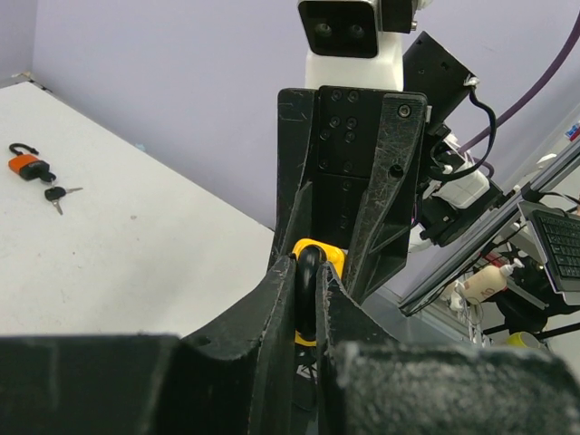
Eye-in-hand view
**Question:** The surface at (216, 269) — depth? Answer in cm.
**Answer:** around 76.7 cm

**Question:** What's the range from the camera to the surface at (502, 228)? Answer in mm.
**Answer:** around 743 mm

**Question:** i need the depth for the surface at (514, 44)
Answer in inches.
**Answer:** around 26.3 in

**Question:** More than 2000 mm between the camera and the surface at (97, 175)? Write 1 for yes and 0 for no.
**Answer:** 0

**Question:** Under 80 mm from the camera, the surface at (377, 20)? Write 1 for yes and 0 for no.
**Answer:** 0

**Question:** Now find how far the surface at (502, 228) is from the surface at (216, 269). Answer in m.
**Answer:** around 0.567 m

